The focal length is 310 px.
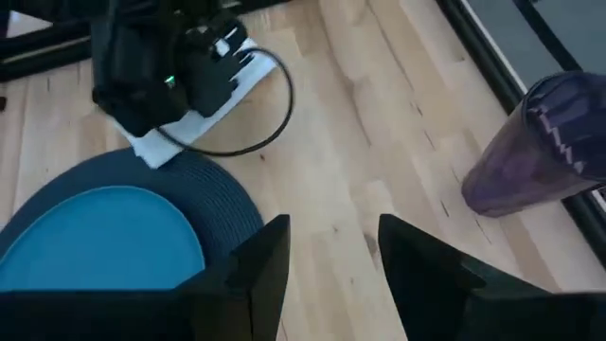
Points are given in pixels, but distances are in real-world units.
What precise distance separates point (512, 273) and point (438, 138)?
0.17 metres

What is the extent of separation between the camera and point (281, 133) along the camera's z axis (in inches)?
16.50

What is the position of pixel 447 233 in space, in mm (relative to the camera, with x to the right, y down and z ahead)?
(163, 69, 349)

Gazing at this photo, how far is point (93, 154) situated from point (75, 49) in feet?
0.67

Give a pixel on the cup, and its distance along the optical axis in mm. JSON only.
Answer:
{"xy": [530, 152], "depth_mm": 230}

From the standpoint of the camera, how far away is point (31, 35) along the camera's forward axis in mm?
519

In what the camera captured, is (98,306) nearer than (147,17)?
Yes

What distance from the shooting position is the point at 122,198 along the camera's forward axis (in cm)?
39.1

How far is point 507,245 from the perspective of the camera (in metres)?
0.34

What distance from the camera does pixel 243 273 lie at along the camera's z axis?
0.06 meters

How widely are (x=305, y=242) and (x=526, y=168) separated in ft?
0.75

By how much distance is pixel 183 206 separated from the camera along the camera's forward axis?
0.39 meters

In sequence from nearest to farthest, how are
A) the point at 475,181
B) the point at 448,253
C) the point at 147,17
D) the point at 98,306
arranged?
the point at 98,306, the point at 448,253, the point at 147,17, the point at 475,181

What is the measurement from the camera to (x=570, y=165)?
220 millimetres

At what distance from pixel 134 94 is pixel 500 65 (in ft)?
1.42

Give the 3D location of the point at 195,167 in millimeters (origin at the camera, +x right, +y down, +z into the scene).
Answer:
(-145, -7, 408)

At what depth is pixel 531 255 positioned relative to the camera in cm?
33.1

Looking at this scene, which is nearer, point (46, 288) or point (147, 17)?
point (147, 17)
